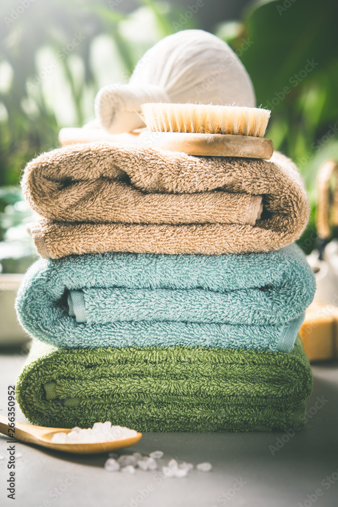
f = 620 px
The breadth of the stack of folded towel at x=164, y=290 is about 30.3 cm.
The distance from the camera to the stack of folded towel at x=164, y=290 is 54.6 cm.
The distance between the camera and the wooden brush comes out to 53.7 cm.
